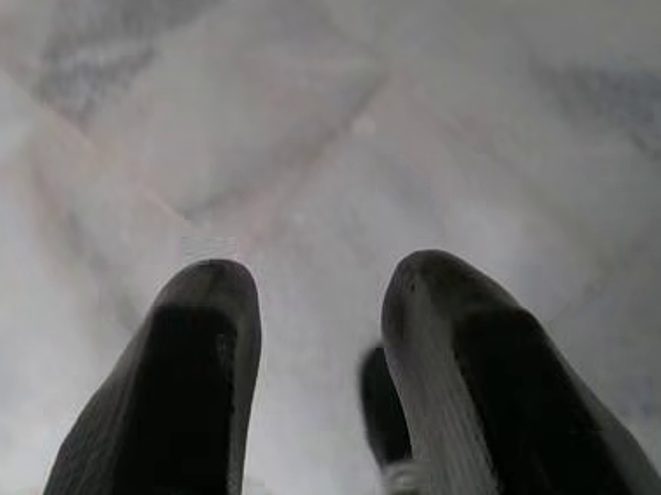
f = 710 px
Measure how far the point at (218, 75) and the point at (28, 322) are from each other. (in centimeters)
It comes to 32.2 cm.
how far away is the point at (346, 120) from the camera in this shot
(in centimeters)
It's about 69.3 cm away.
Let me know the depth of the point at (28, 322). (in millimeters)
695 mm, roughly.
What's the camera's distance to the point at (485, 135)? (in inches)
Maybe 27.1 in.
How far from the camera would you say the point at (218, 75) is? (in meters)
It's about 0.701 m away.
